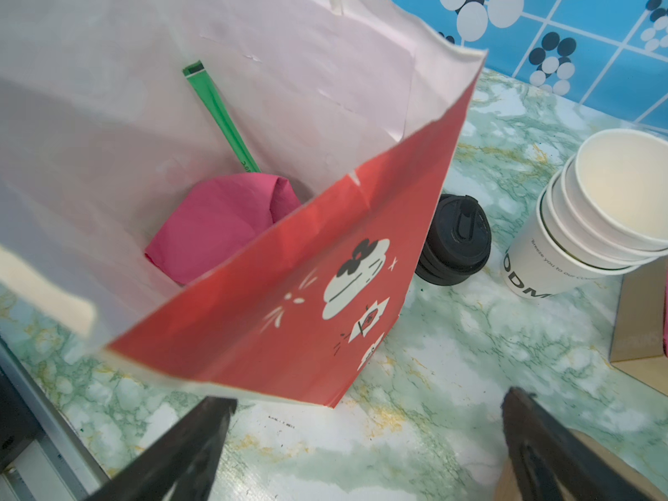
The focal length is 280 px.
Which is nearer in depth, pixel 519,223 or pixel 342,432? pixel 342,432
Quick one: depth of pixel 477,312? around 29.7 centimeters
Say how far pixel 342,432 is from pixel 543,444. around 23.5 centimeters
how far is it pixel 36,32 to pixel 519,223 around 43.5 centimeters
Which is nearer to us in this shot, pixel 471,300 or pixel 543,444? pixel 543,444
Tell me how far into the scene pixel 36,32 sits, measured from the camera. around 16.6 centimeters
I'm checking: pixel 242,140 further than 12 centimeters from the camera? yes
